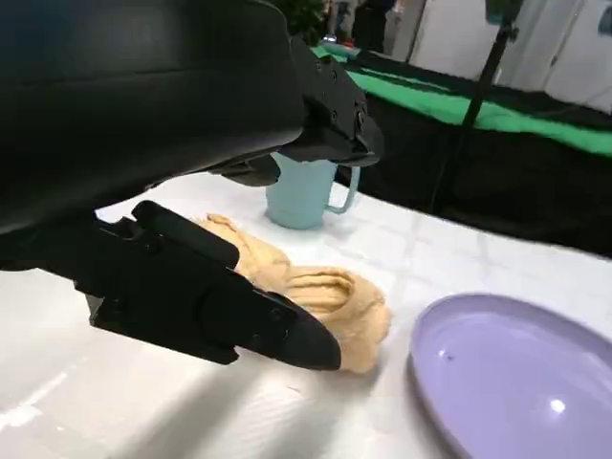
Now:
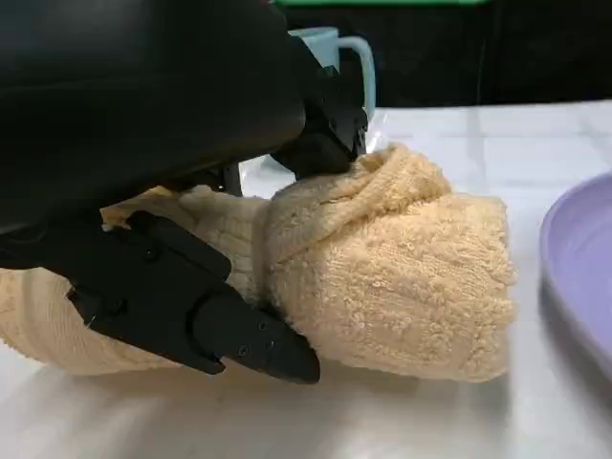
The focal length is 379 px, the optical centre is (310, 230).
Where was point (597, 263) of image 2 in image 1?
[444, 343]
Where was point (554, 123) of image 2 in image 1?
[465, 244]
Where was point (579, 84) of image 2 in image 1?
[507, 208]
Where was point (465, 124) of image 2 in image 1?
[409, 225]
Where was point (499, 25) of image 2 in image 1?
[462, 145]
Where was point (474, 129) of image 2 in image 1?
[414, 231]
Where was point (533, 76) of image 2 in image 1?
[477, 190]
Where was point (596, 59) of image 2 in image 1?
[521, 194]
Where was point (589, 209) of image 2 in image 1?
[451, 312]
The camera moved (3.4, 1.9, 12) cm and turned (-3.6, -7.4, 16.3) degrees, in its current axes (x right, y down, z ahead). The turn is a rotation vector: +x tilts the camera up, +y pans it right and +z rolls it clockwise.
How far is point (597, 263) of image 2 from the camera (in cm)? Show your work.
In image 1: (444, 343)
Lens distortion: small
With the camera's turn undone = (444, 343) rotated by (3.6, 7.4, -16.3) degrees = (524, 273)
Shift in x = 524 - 597 = -73 px
Pixels from centre = 524 - 310 = 214 px
Depth = (focal length · move right - pixels from centre · move ahead) / shift = (379 · 3.4 - 214 · 12) / (-73) = (1288.6 - 2568) / (-73) = -1279.4 / (-73) = 17.5 cm
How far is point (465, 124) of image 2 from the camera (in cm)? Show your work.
In image 1: (409, 225)
Lens distortion: small
With the camera's turn undone = (409, 225) rotated by (3.6, 7.4, -16.3) degrees = (454, 165)
Shift in y = 165 - 124 = 41 px
Pixels from centre = 165 - 230 = -65 px
Depth = (focal length · move down - pixels from centre · move ahead) / shift = (379 · 1.9 - (-65) · 12) / 41 = (720.1 - (-780)) / 41 = 1500.1 / 41 = 36.6 cm
